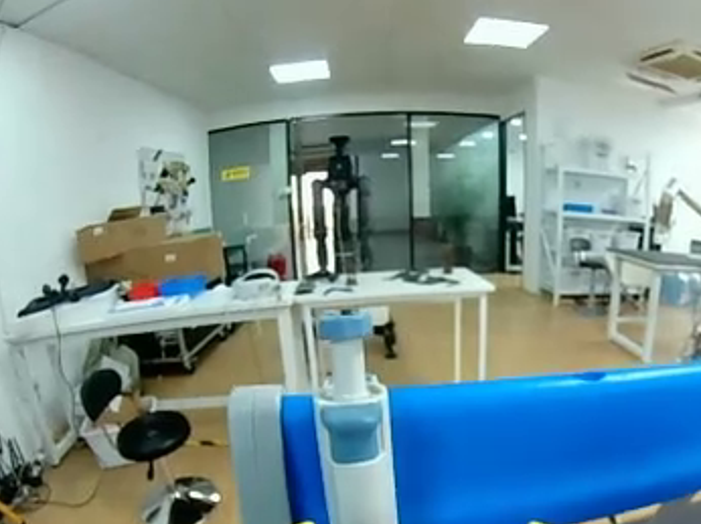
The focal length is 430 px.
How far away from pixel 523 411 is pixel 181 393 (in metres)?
2.853

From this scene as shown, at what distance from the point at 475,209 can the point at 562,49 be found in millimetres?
2728

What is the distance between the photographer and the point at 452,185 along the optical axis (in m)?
5.663

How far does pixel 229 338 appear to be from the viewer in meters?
3.691

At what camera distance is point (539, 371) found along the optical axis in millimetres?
2501

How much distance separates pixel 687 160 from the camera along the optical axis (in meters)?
3.933

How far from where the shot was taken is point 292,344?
1718 mm

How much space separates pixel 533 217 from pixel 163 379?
403.6 centimetres

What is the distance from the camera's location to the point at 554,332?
3.175 metres

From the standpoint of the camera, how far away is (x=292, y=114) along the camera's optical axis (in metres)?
5.568

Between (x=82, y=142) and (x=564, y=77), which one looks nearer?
(x=82, y=142)

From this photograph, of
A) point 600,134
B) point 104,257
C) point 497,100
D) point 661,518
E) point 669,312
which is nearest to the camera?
point 661,518

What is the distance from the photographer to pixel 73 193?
270.4 centimetres

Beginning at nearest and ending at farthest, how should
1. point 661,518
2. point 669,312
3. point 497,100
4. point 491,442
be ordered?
point 491,442 < point 661,518 < point 669,312 < point 497,100

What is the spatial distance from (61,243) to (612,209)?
5.085 metres

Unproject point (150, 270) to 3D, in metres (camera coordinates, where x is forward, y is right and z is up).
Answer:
(2.796, -1.393, 0.014)

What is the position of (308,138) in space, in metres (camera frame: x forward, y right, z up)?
(5.711, -0.594, 1.701)

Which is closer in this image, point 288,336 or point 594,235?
point 288,336

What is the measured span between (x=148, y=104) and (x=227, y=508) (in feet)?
12.809

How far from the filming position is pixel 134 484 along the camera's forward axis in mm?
1638

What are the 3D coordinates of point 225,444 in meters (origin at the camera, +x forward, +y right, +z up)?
(1.969, -0.655, -0.875)

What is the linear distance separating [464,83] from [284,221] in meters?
2.928

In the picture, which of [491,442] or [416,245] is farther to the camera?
[416,245]
